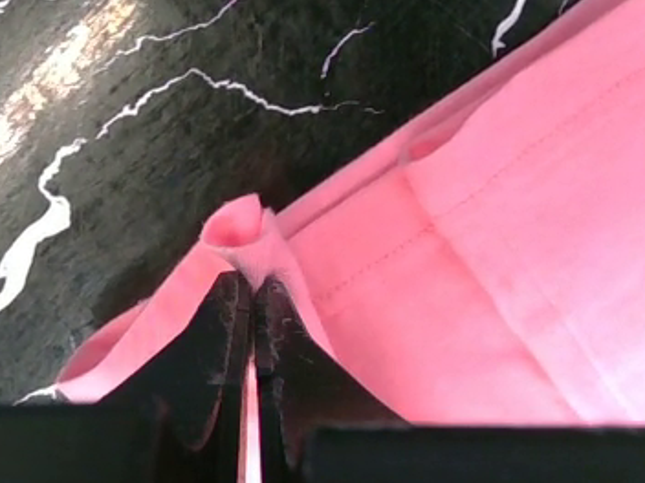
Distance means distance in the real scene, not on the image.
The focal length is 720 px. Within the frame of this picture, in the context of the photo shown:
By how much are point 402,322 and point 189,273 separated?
0.054 m

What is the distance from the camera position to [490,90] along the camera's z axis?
0.554 ft

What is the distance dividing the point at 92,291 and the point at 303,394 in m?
0.113

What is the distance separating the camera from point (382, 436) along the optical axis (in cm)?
3.4

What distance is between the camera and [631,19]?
0.536ft

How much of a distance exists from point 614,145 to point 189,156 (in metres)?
0.102

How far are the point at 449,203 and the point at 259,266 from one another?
52mm

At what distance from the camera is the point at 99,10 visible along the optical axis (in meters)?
0.165

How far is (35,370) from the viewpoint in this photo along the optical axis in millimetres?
190

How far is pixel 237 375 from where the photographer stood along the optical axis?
9.3cm

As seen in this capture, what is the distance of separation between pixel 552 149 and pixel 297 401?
111 mm

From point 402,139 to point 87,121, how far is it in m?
0.078

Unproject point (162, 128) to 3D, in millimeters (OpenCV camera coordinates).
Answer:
(-40, -28, 174)

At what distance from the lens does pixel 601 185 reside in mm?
176

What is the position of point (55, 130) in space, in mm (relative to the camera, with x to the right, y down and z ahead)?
(-67, -28, 173)

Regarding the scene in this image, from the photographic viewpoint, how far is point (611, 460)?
3.5 centimetres

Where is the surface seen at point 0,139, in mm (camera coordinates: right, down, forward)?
(-81, -26, 173)

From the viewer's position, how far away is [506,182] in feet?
0.563
